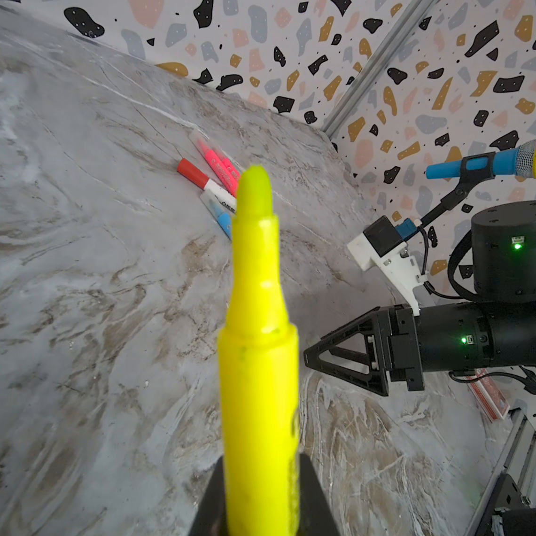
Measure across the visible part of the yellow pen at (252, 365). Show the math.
Physical size ≈ 1.4 cm
Opposite edges: (219, 367), (298, 363)
Size in pixels = √((298 − 219)² + (367 − 363)²) = 79 px
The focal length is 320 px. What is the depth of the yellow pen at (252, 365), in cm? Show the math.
Depth = focal length × physical size / size in pixels = 320 × 1.4 / 79 = 5.7 cm
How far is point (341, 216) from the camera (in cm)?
59.9
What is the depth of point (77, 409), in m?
0.21
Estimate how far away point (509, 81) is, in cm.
57.5
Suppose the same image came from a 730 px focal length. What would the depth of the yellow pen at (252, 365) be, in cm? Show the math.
Depth = focal length × physical size / size in pixels = 730 × 1.4 / 79 = 12.9 cm
